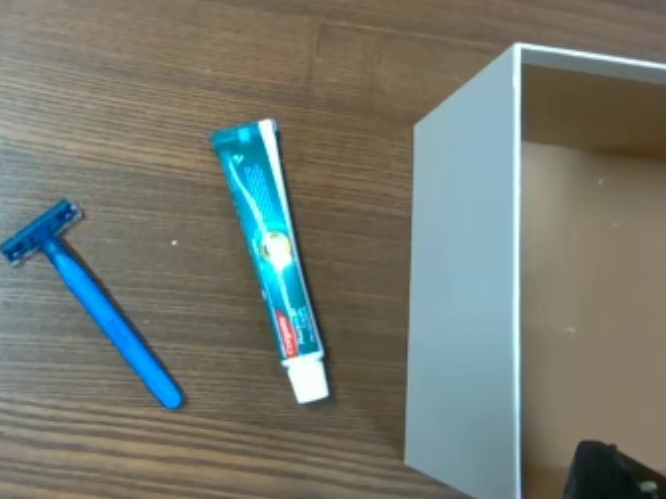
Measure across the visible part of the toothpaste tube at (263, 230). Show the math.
True size ≈ 14.3 cm
Edges: (242, 126), (300, 402)
Size in pixels = √((300 − 242)² + (402 − 126)²) = 282 px
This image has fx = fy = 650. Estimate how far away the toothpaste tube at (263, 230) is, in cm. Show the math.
Distance from the camera = focal length × true size ÷ size in pixels = 650 × 14.3 ÷ 282 = 33.0 cm
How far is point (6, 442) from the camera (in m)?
0.302
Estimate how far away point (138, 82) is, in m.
0.339
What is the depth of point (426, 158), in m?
0.339
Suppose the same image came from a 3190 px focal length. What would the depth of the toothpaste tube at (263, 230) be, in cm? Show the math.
Distance from the camera = focal length × true size ÷ size in pixels = 3190 × 14.3 ÷ 282 = 161.8 cm
